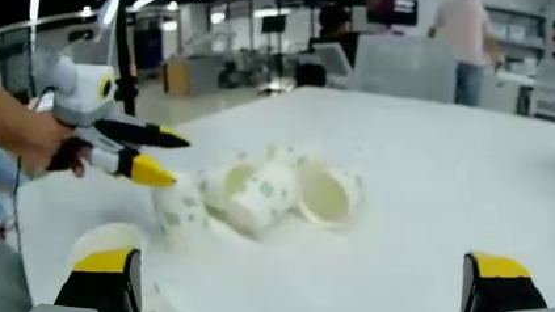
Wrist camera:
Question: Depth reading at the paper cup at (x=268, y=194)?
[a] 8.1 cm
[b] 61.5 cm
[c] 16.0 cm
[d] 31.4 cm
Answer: d

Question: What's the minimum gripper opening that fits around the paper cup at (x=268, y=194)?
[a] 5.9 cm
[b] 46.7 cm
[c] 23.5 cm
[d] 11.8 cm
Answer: a

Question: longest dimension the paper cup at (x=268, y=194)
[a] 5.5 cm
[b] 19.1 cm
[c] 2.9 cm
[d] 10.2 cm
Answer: d

